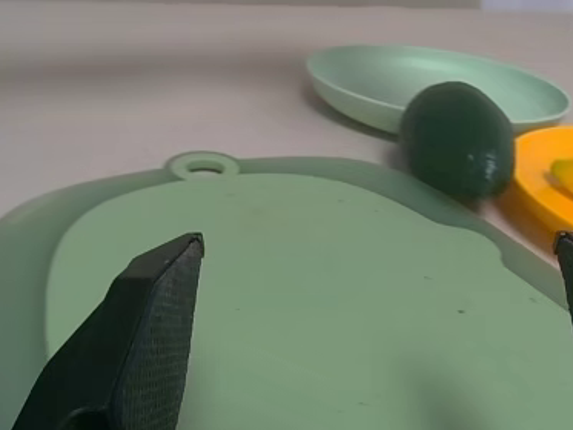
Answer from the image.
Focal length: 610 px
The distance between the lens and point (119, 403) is 8.1 centimetres.
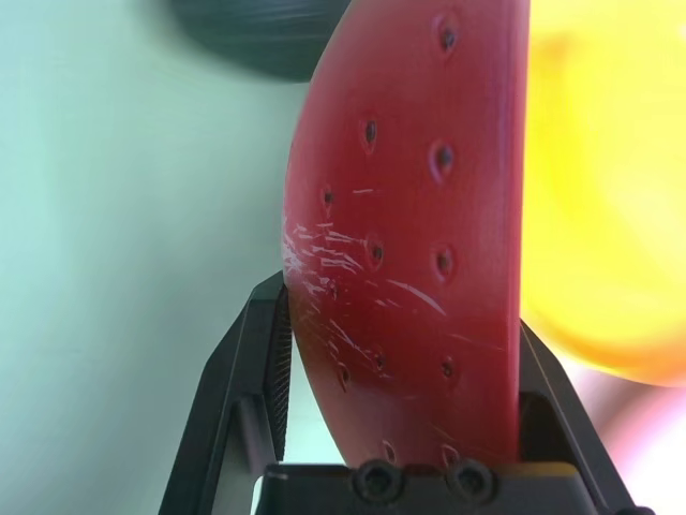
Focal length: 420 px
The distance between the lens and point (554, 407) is 7.7 centimetres.
